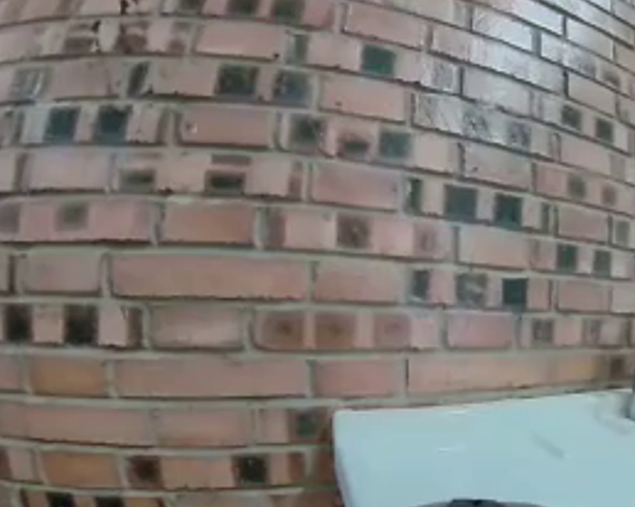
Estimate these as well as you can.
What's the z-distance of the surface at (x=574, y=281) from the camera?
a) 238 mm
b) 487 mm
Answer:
b
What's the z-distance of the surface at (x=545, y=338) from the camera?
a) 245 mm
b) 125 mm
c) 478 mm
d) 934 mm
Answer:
c
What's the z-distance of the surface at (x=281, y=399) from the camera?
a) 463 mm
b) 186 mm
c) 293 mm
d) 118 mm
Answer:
a
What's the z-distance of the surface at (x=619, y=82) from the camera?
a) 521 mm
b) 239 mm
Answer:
a
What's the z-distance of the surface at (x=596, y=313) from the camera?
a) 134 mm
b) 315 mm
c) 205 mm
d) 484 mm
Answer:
d
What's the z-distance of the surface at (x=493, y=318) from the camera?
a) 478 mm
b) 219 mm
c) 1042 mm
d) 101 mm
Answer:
a
